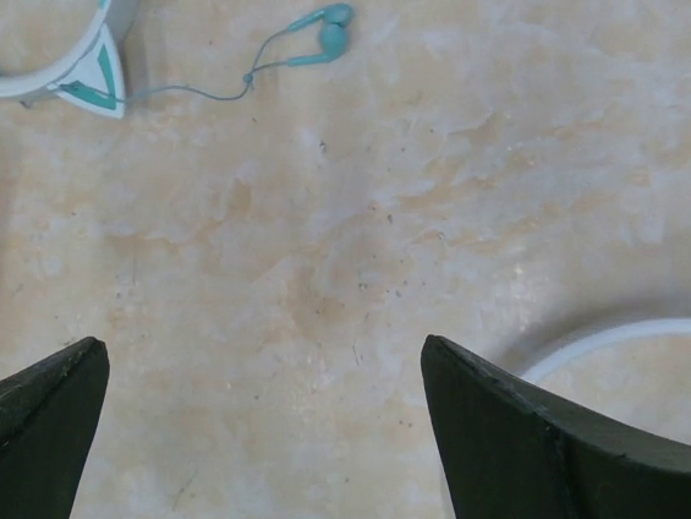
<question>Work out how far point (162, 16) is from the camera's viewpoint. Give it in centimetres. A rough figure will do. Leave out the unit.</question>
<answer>31</answer>
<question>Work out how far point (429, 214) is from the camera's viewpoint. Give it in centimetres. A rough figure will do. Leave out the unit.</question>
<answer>30</answer>
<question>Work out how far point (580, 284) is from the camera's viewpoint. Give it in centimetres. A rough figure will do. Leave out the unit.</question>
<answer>30</answer>
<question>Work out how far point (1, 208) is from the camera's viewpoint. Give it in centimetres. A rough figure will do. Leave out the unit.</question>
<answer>33</answer>
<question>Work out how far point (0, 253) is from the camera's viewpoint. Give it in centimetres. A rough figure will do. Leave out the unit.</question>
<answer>33</answer>
